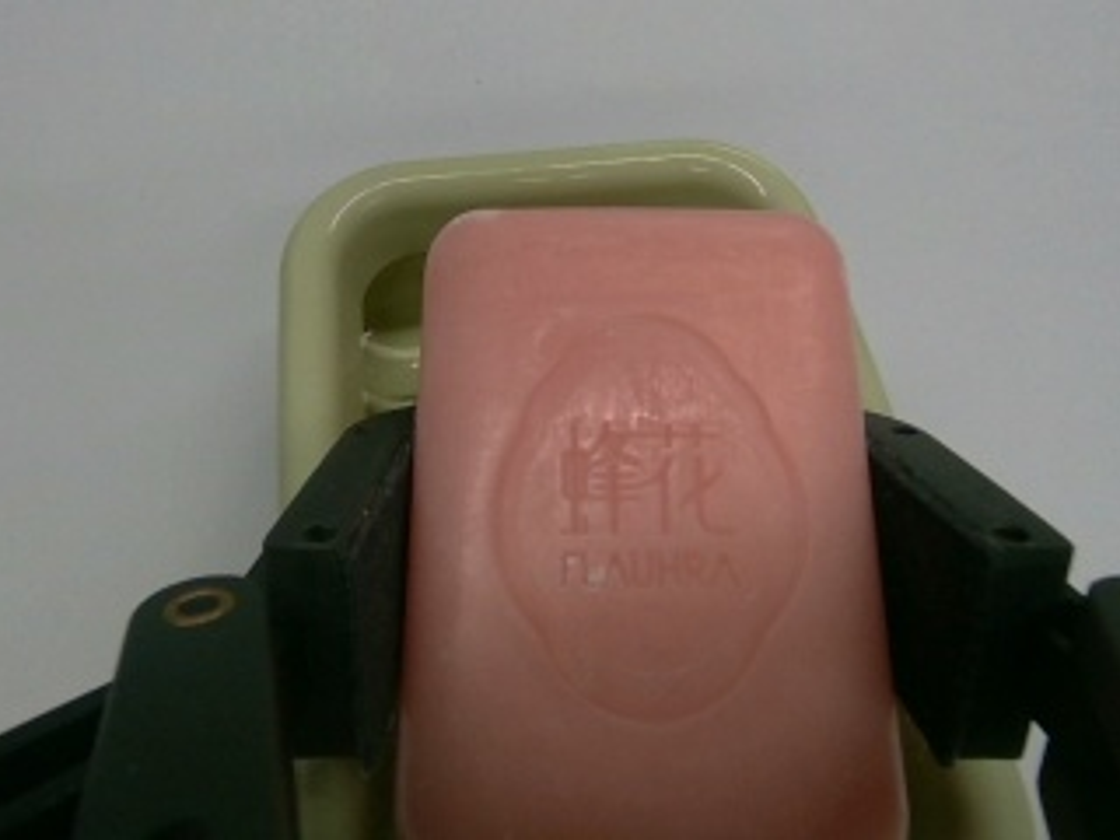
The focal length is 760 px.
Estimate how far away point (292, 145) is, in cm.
16.4
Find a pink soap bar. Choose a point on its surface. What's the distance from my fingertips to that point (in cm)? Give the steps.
Where the fingertips would meet: at (611, 470), depth ≈ 11.4 cm
Pink soap bar: at (645, 680), depth ≈ 7.3 cm
Forward = object depth - fingertip depth = 7.3 - 11.4 = -4.1 cm
Right of the fingertips ≈ 0.0 cm
Down from the fingertips ≈ 1.8 cm
Total distance = √(forward² + right² + down²) = √((-4.1)² + 0.0² + 1.8²) = 4.5 cm
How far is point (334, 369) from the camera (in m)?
0.110
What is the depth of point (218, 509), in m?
0.131
